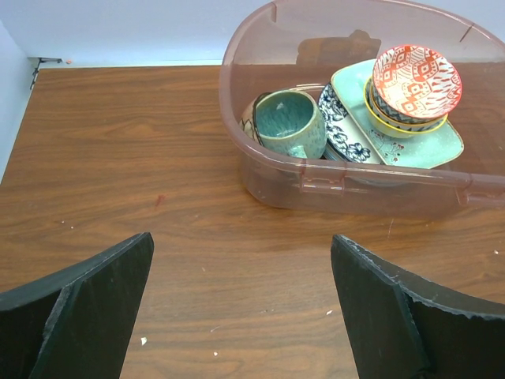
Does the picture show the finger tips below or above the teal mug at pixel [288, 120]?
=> In the picture, the finger tips are below the teal mug at pixel [288, 120].
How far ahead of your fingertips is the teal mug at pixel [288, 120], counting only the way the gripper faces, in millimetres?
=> 291 mm more.
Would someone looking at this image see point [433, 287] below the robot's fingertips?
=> Yes.
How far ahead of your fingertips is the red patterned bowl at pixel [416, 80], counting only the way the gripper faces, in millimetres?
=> 336 mm more.
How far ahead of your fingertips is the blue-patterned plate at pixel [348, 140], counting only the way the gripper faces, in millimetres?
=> 300 mm more.
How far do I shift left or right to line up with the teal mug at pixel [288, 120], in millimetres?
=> It comes to 54 mm right.
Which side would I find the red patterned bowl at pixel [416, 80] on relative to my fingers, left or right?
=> Right, I think.
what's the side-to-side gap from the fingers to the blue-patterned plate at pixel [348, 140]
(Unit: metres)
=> Probably 0.152 m right.
